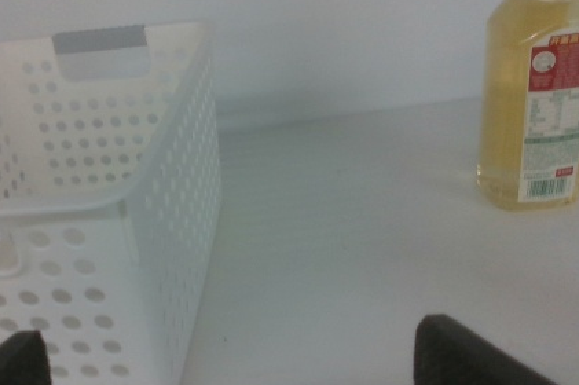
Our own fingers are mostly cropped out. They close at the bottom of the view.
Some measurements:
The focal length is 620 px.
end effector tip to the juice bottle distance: 35 cm
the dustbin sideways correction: Left: 7 cm
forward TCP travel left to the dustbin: 12 cm
